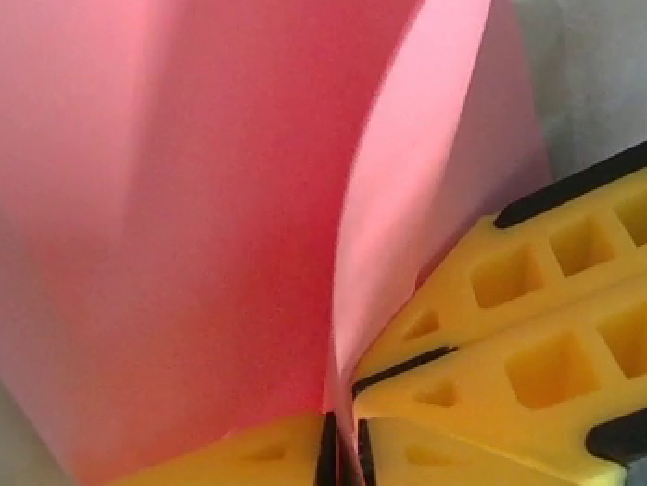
Q1. What's the distance between the gripper's fingertips and the paper plane near x=190, y=104?
A1. 4.9 cm

